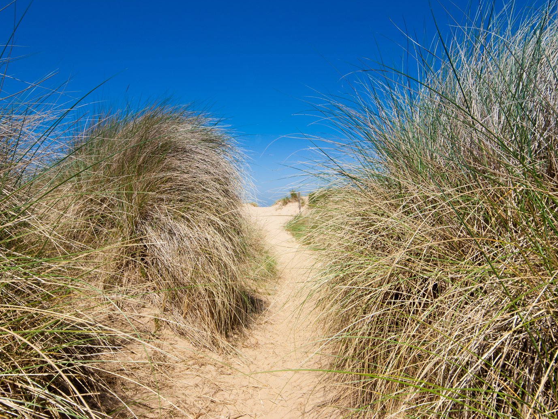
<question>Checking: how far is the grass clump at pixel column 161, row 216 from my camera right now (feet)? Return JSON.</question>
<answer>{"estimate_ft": 7.6}</answer>
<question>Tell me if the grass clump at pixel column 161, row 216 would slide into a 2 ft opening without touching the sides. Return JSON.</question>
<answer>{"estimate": false}</answer>
